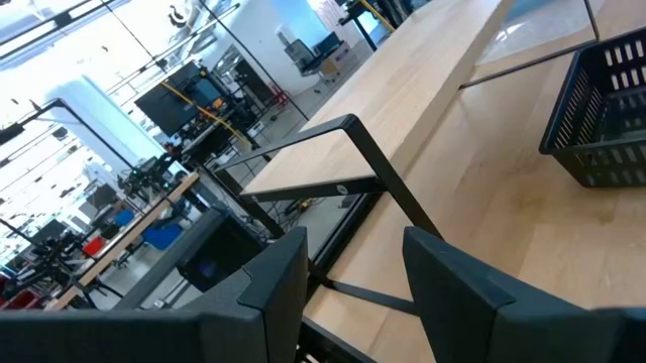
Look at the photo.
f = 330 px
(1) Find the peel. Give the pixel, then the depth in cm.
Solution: I can't find the peel in this picture.
